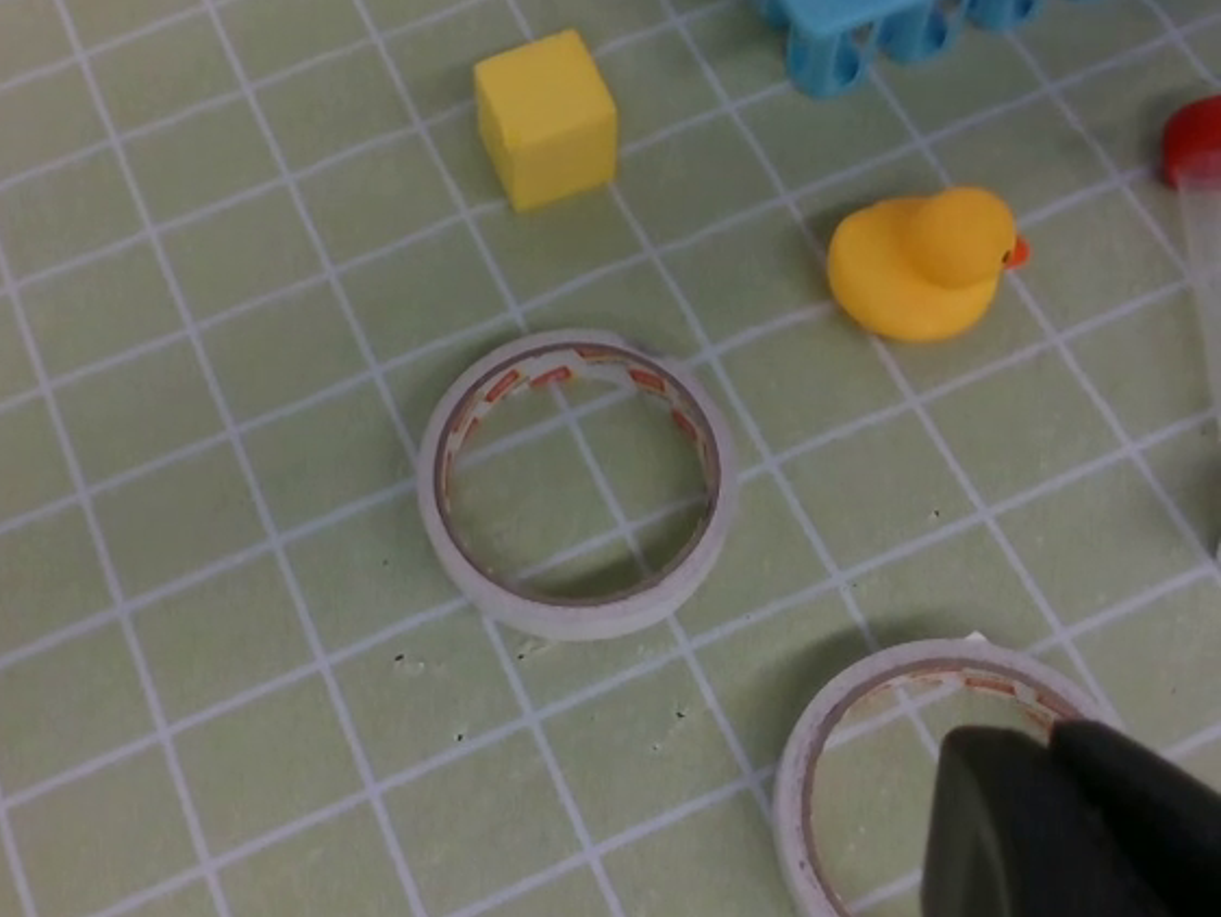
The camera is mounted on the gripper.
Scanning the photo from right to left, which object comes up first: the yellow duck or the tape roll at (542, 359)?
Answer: The yellow duck
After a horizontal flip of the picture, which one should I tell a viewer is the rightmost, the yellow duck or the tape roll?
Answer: The tape roll
